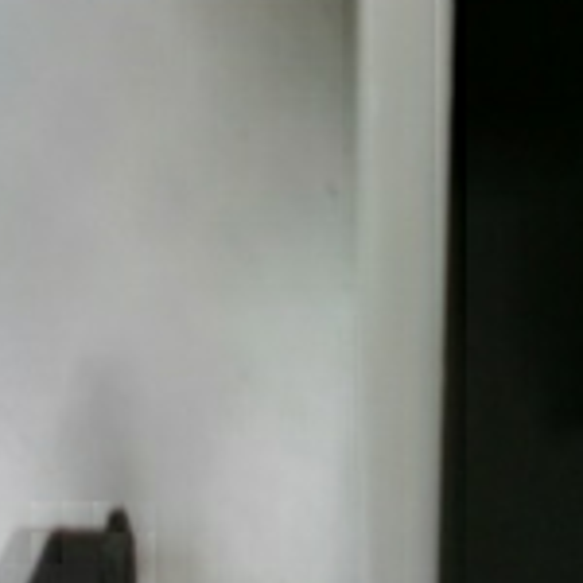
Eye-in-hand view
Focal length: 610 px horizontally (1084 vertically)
**Question:** What's the z-distance of the point at (573, 378) from the camera (cm)?
**Answer:** Roughly 9.0 cm from the viewpoint.

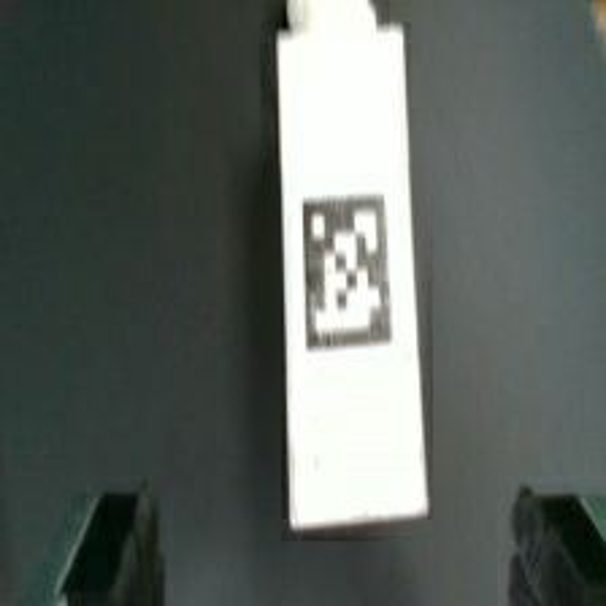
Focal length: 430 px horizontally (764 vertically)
**Question:** What's the z-distance of the point at (212, 117) from the camera (cm)?
**Answer:** Roughly 13.1 cm from the viewpoint.

